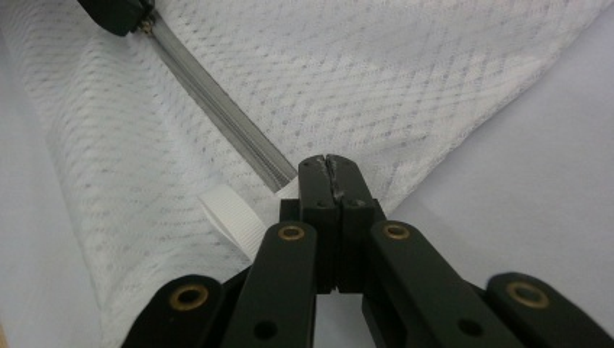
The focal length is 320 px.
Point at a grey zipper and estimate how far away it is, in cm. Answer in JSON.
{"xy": [254, 147], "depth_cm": 11.3}
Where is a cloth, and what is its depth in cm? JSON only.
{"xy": [367, 81], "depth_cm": 12.0}
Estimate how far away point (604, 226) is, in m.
0.096
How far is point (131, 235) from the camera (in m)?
0.102
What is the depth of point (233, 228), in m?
0.086
